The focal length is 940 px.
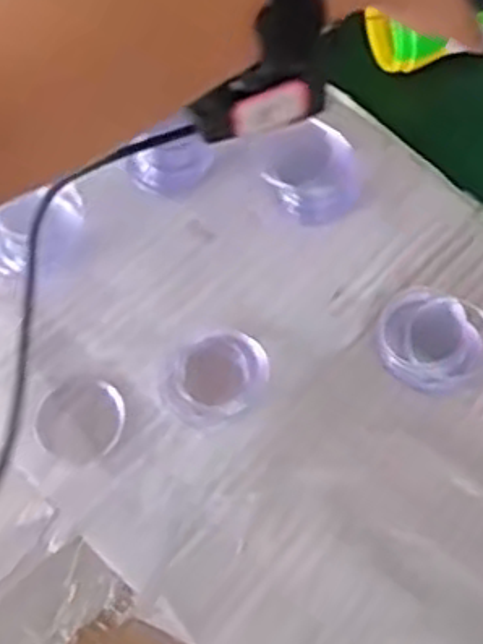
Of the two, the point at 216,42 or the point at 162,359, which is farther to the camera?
the point at 162,359

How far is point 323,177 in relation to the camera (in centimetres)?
50.3

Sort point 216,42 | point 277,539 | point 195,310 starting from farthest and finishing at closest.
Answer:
point 195,310 > point 277,539 > point 216,42

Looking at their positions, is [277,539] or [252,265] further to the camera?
[252,265]

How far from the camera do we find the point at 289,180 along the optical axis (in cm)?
51.0

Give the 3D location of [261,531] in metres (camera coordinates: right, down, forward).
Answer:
(0.011, 0.101, 0.461)

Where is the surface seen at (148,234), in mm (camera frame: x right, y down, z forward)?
(-50, -48, 528)

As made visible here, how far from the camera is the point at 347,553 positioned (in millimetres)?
452

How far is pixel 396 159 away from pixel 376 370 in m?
0.13

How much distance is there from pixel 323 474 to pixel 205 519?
0.200 ft

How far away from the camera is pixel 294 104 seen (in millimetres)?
444

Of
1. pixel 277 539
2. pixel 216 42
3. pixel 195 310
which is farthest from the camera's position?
pixel 195 310

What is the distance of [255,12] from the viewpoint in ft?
1.26

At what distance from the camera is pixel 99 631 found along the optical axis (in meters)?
0.45

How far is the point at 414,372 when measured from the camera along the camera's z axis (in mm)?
475

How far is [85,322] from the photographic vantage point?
1.669 feet

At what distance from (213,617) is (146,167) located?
24.1cm

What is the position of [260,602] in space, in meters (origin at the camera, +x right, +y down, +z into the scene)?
(0.010, 0.131, 0.448)

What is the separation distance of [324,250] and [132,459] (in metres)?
0.15

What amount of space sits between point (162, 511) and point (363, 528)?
0.320 ft

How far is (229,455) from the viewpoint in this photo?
18.74 inches

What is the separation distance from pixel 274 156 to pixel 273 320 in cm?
9.3
